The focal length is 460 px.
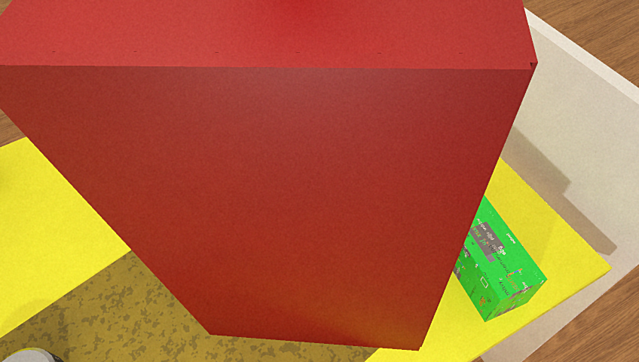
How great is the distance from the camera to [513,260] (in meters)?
0.52

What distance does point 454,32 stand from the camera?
0.665 ft

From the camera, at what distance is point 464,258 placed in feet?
1.80

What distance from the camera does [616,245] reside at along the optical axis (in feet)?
2.04

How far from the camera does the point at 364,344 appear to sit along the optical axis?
54.3cm

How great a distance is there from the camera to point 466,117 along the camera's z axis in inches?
8.35

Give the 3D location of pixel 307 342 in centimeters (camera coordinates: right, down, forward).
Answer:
(-1.4, 19.8, 55.9)

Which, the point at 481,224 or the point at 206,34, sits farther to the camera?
the point at 481,224

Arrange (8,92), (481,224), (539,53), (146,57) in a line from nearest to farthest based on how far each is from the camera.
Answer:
1. (146,57)
2. (8,92)
3. (481,224)
4. (539,53)

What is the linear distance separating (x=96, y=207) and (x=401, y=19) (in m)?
0.24

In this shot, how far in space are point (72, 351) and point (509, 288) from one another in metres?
0.53

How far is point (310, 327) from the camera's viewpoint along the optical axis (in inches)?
20.00

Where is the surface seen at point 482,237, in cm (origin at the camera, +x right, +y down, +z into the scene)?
(19.2, 6.7, 53.9)

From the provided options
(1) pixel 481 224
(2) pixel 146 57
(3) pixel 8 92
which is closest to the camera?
(2) pixel 146 57

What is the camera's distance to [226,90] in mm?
212

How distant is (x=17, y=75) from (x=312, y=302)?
0.31 m

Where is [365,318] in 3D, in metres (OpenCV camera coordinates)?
(0.047, 0.140, 0.464)

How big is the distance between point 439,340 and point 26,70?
0.50 meters

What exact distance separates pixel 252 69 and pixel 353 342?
1.378ft

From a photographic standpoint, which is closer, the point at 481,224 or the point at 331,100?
the point at 331,100

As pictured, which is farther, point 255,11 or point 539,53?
point 539,53

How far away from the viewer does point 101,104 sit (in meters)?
0.23

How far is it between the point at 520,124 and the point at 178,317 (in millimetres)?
559
